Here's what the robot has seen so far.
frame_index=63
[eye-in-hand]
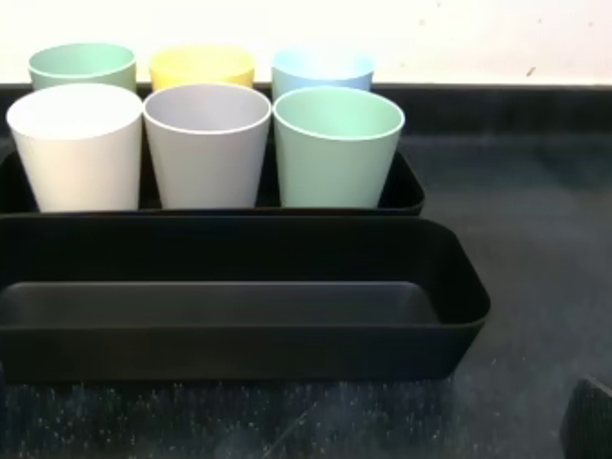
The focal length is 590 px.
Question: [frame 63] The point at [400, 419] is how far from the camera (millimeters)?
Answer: 285 millimetres

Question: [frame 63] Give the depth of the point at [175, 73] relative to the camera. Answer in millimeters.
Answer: 437 millimetres

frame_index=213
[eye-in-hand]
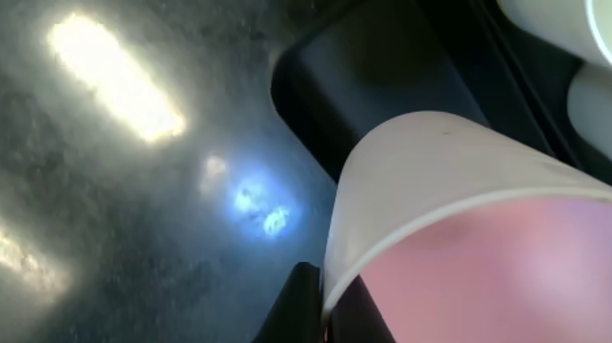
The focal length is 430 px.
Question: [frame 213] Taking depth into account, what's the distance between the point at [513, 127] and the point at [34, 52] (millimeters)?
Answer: 238 millimetres

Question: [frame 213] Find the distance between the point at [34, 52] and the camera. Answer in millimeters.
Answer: 194 millimetres

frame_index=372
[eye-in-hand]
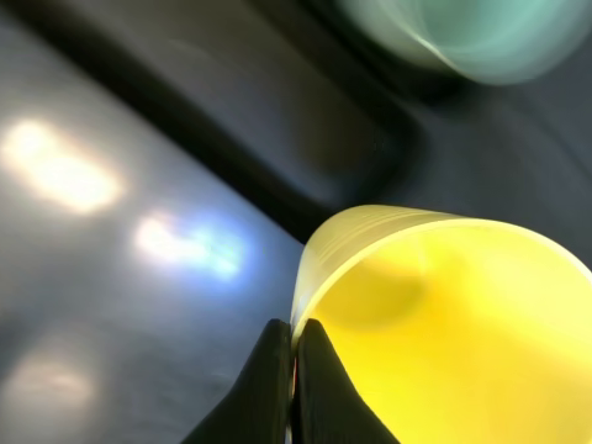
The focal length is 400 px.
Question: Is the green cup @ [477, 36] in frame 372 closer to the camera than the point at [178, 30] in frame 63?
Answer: Yes

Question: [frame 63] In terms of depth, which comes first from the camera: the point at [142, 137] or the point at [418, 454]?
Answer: The point at [418, 454]

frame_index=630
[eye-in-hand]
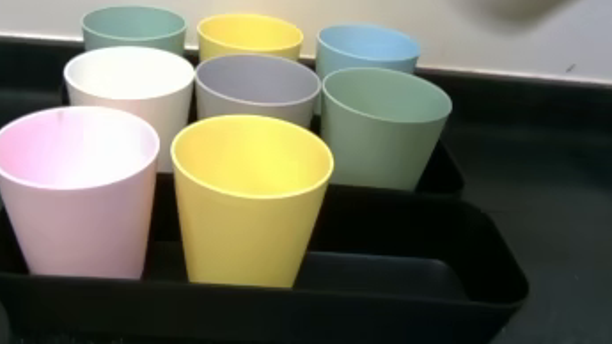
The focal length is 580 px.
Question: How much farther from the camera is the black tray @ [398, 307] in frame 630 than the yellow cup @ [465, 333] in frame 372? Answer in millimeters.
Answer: 127 millimetres

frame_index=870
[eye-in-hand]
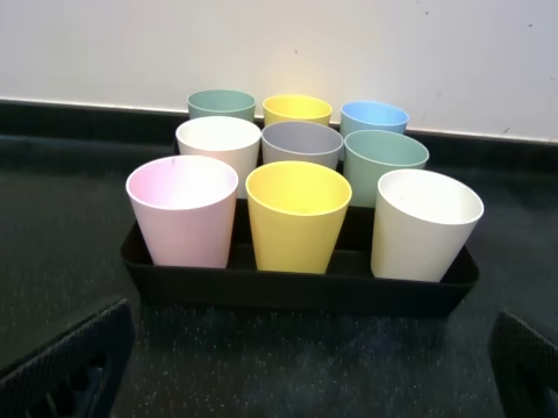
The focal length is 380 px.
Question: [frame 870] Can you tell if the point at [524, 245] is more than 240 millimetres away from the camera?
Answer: Yes

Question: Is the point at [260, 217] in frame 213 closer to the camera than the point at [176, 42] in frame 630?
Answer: Yes

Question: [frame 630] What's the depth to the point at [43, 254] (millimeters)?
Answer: 257 millimetres

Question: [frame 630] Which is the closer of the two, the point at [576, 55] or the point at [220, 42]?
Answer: The point at [220, 42]

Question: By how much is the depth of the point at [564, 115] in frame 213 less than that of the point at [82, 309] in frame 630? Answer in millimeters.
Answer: 44 millimetres

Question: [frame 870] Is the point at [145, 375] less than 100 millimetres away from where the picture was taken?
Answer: No

